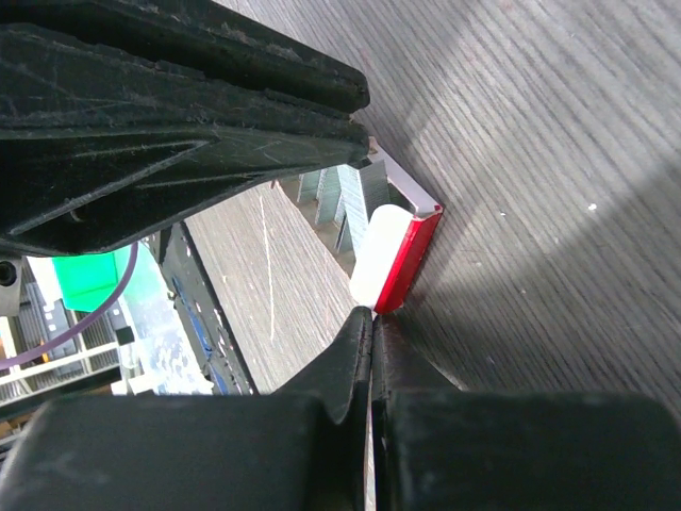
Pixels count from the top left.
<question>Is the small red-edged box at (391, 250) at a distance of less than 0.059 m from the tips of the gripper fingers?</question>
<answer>yes</answer>
